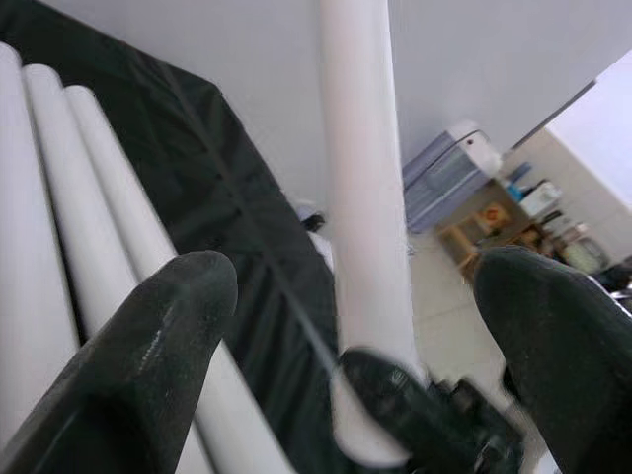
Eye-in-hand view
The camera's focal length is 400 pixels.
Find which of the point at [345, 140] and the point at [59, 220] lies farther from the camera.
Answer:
the point at [59, 220]
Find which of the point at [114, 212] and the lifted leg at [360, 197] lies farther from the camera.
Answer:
the point at [114, 212]
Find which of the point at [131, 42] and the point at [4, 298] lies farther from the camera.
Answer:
the point at [131, 42]
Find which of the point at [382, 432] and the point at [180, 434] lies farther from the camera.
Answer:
the point at [382, 432]
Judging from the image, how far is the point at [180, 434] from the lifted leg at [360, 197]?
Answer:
14.7 cm
